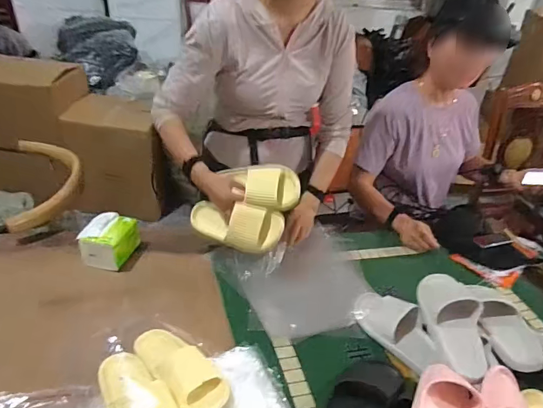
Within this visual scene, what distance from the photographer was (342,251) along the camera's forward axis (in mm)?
1176

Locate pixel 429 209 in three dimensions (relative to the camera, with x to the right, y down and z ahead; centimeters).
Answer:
(55.9, 2.4, 148.5)

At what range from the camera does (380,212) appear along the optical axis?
4.523 feet

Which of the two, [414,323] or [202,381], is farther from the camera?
[414,323]

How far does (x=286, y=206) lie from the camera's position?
3.453 ft

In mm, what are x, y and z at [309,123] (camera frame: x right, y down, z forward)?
(109, -221, 1225)

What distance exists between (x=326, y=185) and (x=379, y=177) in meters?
0.339

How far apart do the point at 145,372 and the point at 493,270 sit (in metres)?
1.012

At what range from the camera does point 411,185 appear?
1.469 meters

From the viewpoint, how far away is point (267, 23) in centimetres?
103.7

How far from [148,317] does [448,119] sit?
114.9 centimetres

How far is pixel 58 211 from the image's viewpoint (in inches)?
48.12

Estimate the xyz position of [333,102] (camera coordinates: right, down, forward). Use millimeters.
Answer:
(168, -265, 1173)

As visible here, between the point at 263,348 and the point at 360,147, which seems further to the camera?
the point at 360,147

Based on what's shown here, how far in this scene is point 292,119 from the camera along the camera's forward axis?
116.7 cm

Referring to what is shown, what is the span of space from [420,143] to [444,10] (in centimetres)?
37.7

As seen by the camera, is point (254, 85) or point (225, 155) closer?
point (254, 85)

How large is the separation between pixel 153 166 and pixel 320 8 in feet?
5.704

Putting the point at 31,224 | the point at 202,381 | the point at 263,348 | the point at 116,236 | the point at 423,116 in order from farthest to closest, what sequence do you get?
the point at 423,116
the point at 31,224
the point at 116,236
the point at 263,348
the point at 202,381

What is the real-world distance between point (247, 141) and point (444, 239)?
78.5 centimetres

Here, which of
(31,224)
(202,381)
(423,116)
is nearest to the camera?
(202,381)

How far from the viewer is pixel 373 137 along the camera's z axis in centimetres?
139.6

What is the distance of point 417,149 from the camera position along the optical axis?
141.9 centimetres
